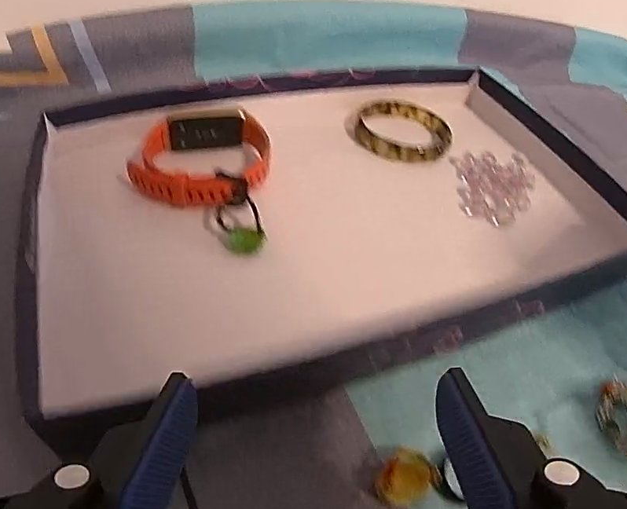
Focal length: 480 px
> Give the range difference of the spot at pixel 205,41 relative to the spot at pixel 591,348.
Roughly 5.7 inches.
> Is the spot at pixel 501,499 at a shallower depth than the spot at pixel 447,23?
yes
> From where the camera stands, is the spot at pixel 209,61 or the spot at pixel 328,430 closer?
The spot at pixel 328,430 is closer.
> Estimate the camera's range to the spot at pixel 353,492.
Estimated at 5.6 inches.
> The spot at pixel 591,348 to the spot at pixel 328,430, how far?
Looks like 5.1 inches.
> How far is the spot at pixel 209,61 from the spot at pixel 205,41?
Best guess: 0.7 inches.
